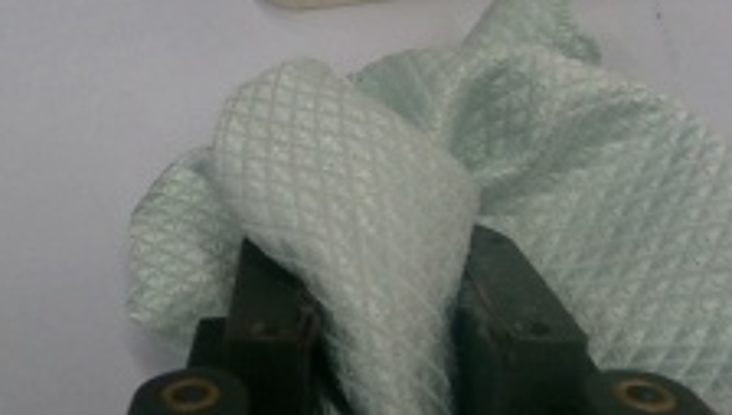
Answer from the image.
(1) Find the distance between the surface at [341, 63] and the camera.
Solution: 0.143 m
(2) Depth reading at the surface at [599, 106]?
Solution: 0.101 m
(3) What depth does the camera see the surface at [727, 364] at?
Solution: 0.087 m
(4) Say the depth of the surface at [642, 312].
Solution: 0.093 m
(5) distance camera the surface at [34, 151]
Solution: 0.135 m
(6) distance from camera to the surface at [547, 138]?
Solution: 0.105 m
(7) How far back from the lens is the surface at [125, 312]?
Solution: 0.113 m
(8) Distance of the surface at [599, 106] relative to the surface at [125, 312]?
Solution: 0.079 m
